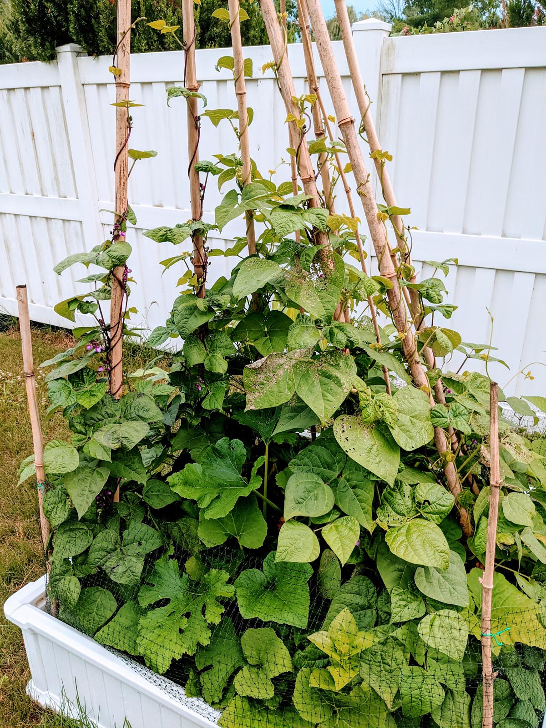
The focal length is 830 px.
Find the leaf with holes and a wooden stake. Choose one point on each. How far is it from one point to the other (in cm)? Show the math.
Leaf with holes: pixel (179, 612), depth: about 148.4 cm
Wooden stake: pixel (32, 407), depth: about 160.4 cm
Difference across the image: about 46.7 cm
Depth difference = 160.4 - 148.4 = 12.0 cm
Straight-line distance = sqrt(difference across the image^2 + depth difference^2) = sqrt(46.7^2 + 12.0^2) = 48.2 cm
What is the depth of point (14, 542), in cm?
208.9
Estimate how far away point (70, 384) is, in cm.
150.5
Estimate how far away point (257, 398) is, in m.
1.368
